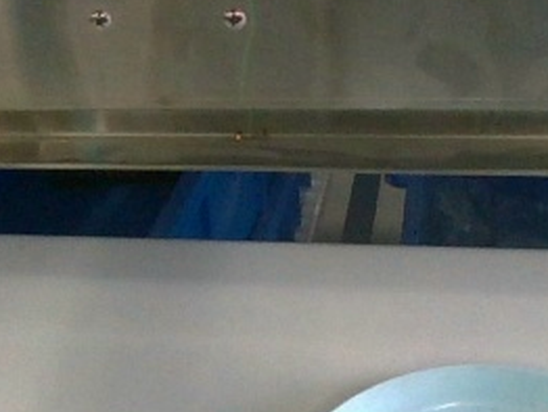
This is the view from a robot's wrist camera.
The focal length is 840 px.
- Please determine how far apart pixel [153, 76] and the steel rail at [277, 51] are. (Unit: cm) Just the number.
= 5.6
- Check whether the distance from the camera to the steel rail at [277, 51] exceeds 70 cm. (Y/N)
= N
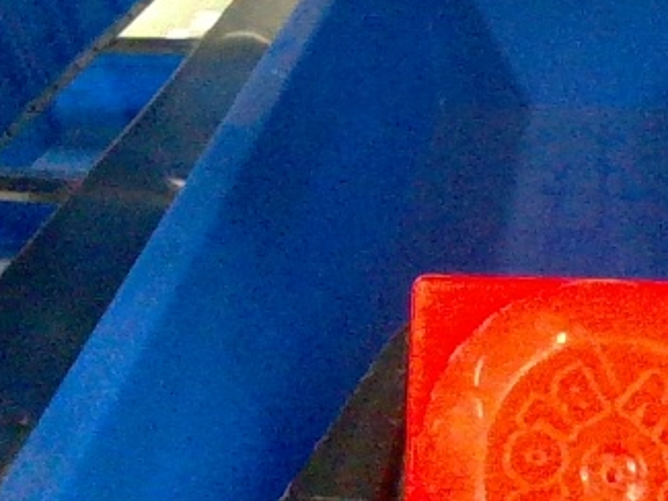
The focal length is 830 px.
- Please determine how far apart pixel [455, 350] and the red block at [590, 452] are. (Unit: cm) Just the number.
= 2.0
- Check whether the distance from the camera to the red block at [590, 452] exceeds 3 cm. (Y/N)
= Y
